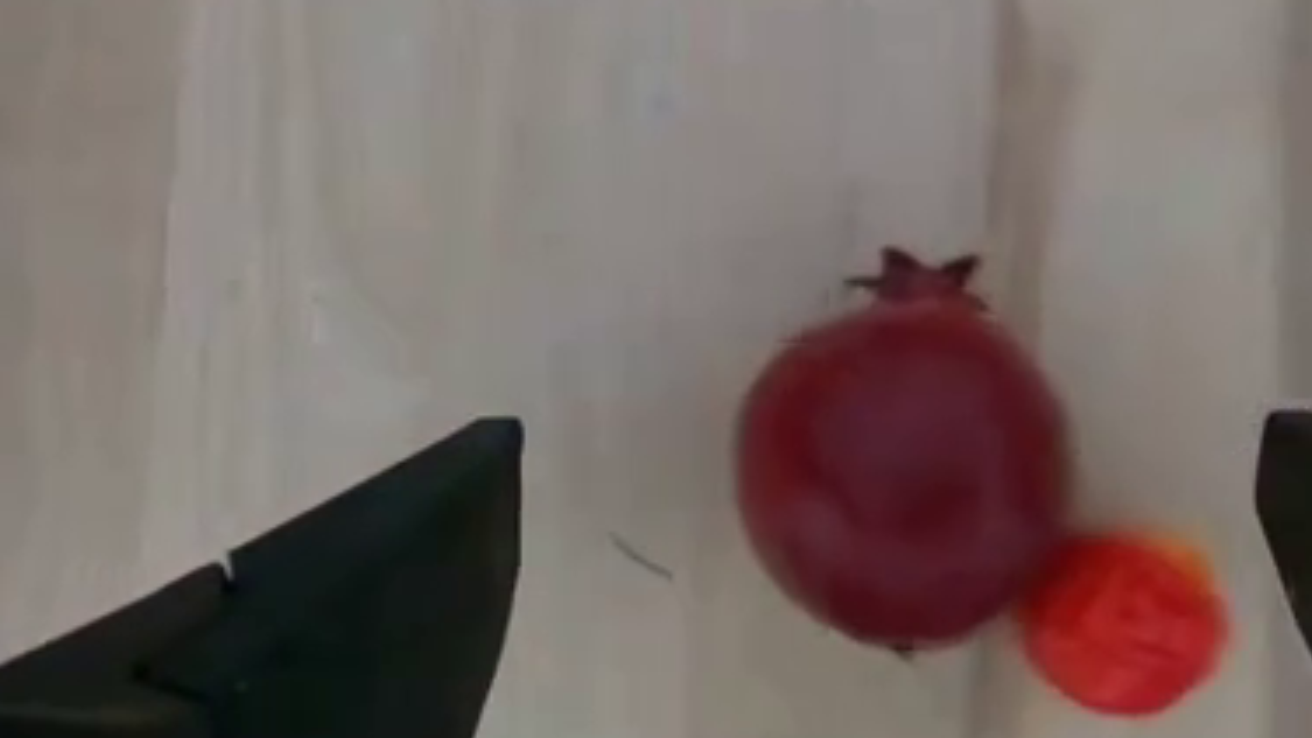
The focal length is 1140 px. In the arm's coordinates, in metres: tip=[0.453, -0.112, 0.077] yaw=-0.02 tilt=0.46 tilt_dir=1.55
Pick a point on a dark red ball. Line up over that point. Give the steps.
Dark red ball: at (904, 473)
Spot straight below the gripper: (863, 436)
Error right in the image ≈ 0.005 m
Error up in the image ≈ -0.005 m
Image right, in the arm's axes = (cos(yaw), sin(yaw)) = (cos(-0.02), sin(-0.02)) = (1.000, -0.020)
Image up, in the arm's axes = (-sin(yaw), cos(yaw)) = (0.020, 1.000)
Move = error right × image right + error up × image up = 0.005 × (1.000, -0.020) + (-0.005) × (0.020, 1.000) = (0.005, -0.005) m
New position = tip + move = (0.453, -0.112) + (0.005, -0.005) = (0.458, -0.117) m
Distance to move = √(0.005² + (-0.005)²) = 0.007 m
Lined up before moving (within 0.02 m)? 0.007 < 0.02, so yes
